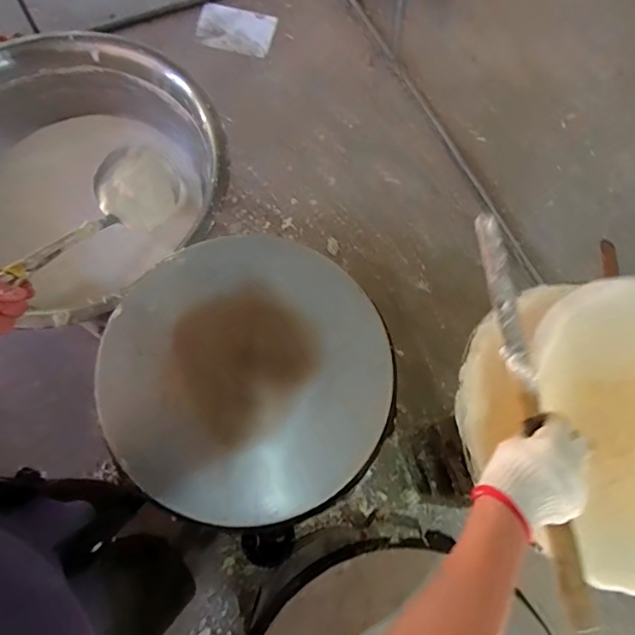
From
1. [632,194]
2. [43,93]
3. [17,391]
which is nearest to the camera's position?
[43,93]

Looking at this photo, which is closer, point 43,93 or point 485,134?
point 43,93

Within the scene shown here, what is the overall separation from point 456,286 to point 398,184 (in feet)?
1.538

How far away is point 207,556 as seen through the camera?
1.309 metres

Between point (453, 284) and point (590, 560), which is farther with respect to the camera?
point (453, 284)

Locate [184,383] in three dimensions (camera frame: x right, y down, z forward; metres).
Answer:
(-0.181, 0.090, 0.656)

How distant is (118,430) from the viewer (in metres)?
0.624

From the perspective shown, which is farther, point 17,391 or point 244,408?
point 17,391

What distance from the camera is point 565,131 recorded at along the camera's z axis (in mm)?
1948

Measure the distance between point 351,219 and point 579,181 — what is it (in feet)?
2.997

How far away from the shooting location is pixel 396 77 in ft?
6.243

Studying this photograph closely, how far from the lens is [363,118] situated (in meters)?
1.857

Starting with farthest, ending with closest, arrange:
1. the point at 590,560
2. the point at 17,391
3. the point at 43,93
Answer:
the point at 17,391, the point at 43,93, the point at 590,560

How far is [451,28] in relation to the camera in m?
2.020

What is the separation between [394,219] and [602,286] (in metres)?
1.159

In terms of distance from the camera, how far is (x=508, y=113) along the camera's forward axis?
192.9 centimetres

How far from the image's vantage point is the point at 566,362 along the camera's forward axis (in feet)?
1.938

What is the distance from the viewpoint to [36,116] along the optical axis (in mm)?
986

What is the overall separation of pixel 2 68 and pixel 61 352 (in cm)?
88.9

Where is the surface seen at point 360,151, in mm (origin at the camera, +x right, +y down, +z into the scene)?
(163, -623, 1817)

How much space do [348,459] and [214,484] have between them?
0.177 meters

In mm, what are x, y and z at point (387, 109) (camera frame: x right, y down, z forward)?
(269, -802, 1866)

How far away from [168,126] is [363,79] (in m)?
1.146
